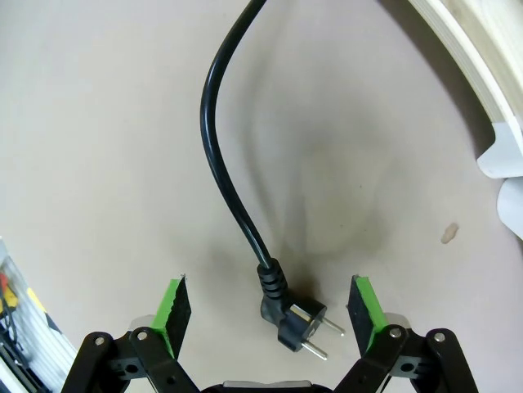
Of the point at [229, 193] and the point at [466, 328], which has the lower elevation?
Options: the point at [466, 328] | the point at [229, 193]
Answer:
the point at [466, 328]
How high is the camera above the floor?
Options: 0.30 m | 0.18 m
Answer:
0.18 m
